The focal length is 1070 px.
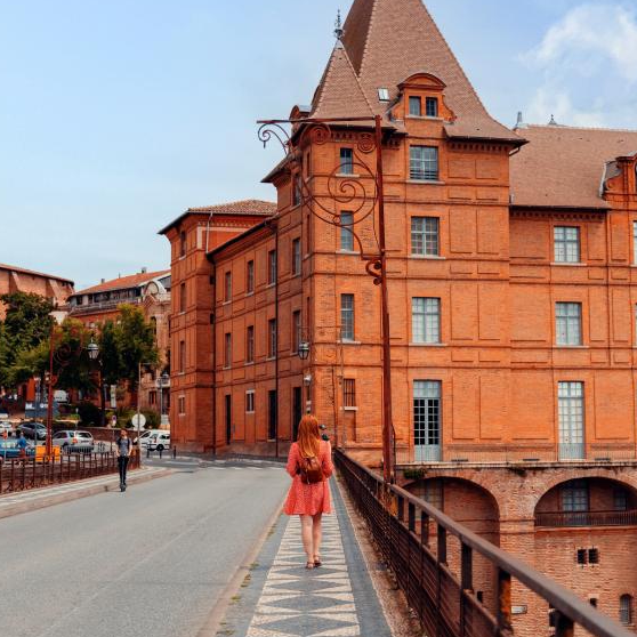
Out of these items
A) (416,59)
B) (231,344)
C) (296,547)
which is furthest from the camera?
(231,344)

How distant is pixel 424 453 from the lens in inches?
1834

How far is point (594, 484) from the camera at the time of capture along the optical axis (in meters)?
45.0

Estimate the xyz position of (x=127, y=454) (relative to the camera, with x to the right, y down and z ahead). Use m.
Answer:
(-5.33, 3.81, 29.93)

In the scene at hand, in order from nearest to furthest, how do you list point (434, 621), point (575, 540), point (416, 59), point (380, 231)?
point (434, 621), point (380, 231), point (575, 540), point (416, 59)

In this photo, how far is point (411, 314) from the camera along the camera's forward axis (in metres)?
47.9

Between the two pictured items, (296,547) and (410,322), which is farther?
(410,322)

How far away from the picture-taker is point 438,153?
48457 mm

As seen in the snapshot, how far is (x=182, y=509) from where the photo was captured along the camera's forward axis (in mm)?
23189

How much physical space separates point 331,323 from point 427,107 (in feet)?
35.7

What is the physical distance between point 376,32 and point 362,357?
16485mm

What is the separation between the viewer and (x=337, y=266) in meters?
47.5

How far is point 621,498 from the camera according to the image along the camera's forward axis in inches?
1778

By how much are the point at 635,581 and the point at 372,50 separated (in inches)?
1060

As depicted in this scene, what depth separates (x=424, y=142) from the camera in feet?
158

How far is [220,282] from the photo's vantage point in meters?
67.3

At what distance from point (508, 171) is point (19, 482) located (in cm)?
2840

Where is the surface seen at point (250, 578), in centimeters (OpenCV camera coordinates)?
(-76, 289, 1191)

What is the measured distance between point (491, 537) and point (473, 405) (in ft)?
21.9

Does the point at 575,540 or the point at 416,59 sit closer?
the point at 575,540

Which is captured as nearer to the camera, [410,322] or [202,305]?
[410,322]

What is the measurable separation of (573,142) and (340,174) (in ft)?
51.6

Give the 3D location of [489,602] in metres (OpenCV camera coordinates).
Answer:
(0.98, 1.63, 6.13)
